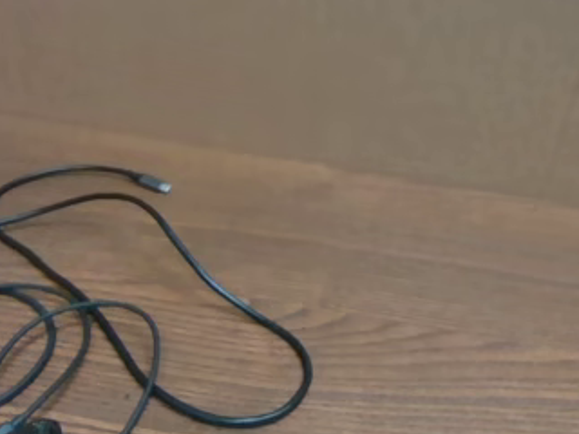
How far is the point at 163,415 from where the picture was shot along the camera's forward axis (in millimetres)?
311

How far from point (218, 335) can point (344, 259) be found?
0.13 m

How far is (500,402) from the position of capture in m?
0.33

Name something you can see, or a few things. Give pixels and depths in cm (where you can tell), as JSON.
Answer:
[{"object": "brown cardboard wall", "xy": [415, 49], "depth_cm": 54.3}, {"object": "cables", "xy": [55, 310]}]

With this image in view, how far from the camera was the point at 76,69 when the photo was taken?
620 millimetres

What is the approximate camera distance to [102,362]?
342 mm

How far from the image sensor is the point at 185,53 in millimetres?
590

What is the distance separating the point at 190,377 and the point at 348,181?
1.000ft

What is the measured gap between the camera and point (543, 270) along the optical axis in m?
0.46

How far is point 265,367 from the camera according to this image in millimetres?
346

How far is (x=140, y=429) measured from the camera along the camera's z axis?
302mm

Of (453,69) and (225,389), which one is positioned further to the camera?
(453,69)

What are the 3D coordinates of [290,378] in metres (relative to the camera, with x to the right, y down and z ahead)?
(0.001, 0.094, 0.340)

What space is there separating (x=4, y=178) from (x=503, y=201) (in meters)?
0.46

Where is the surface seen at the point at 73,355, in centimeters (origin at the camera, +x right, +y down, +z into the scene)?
(-12.1, 7.9, 34.7)

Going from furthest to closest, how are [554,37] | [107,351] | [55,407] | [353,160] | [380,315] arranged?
[353,160] > [554,37] > [380,315] > [107,351] > [55,407]

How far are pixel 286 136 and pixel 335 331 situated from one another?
279 mm
